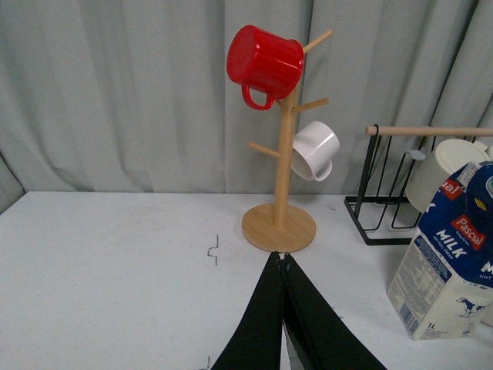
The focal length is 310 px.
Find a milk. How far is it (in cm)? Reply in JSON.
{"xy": [451, 253], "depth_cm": 31.3}
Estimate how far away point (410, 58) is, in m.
0.472
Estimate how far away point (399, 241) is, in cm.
50.1
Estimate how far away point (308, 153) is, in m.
0.448
